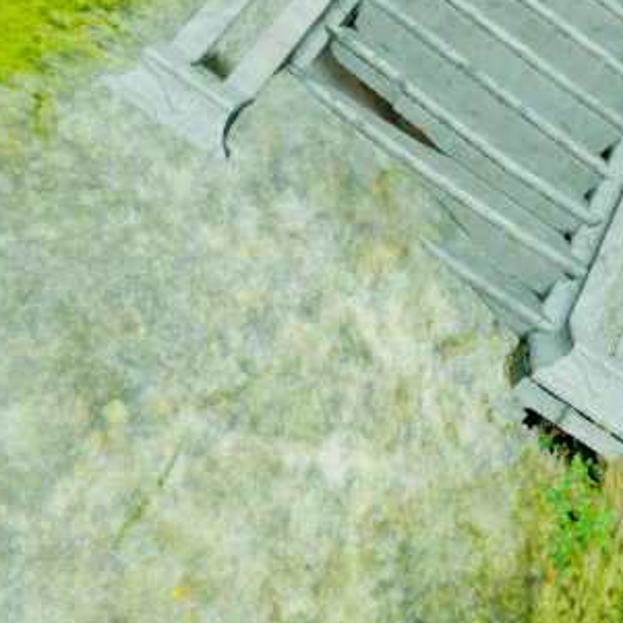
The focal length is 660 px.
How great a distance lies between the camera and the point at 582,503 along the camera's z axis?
3509mm

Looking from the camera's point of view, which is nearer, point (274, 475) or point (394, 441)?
point (274, 475)

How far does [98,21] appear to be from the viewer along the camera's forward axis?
337cm

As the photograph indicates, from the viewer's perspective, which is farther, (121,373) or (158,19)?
(158,19)

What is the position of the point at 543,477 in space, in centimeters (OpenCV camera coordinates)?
(130, 93, 357)

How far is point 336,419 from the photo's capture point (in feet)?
10.00

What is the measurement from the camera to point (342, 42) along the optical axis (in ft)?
12.8

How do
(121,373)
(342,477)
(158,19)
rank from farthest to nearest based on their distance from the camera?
(158,19)
(342,477)
(121,373)

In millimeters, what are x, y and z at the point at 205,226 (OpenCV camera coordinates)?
(-463, -380, 3068)

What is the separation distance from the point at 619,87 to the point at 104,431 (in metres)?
3.97

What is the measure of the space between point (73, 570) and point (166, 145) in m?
1.86

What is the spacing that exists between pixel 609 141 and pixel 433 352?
2.12 meters

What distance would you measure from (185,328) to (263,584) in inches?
43.2

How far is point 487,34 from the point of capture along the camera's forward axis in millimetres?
4243

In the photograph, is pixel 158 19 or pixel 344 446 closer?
pixel 344 446

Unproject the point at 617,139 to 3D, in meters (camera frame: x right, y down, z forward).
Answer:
(2.07, -1.15, 4.29)

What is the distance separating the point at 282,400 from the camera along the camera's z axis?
2934 mm

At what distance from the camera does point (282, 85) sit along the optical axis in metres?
3.63

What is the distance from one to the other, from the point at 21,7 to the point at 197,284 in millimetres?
1554

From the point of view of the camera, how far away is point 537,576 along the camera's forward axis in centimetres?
339

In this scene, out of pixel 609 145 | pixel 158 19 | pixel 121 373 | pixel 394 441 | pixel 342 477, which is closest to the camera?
pixel 121 373

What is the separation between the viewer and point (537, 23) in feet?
14.4

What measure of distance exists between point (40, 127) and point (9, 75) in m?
0.27
